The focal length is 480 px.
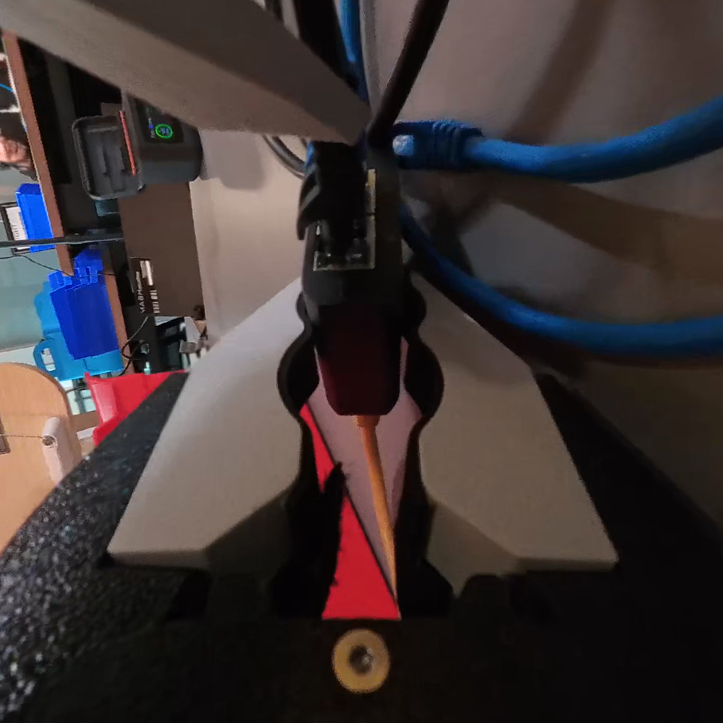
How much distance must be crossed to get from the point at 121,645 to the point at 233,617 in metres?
0.012

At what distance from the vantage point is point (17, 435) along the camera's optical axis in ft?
1.596

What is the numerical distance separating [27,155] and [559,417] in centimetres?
206.6

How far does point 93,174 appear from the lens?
1.303 feet

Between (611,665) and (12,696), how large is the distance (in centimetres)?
6.2

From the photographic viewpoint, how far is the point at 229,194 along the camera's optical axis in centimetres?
33.2

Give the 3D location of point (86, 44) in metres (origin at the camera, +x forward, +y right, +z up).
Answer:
(0.046, -0.028, 0.032)

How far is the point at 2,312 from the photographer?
347.9 centimetres

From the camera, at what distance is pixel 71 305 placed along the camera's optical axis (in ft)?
5.511

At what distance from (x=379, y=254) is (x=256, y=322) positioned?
31mm

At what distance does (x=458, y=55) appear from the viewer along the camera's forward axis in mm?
112

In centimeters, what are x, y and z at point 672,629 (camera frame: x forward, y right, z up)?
(5.9, 3.6, -3.0)

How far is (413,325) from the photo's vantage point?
0.378 feet

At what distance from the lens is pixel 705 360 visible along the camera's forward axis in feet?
0.263

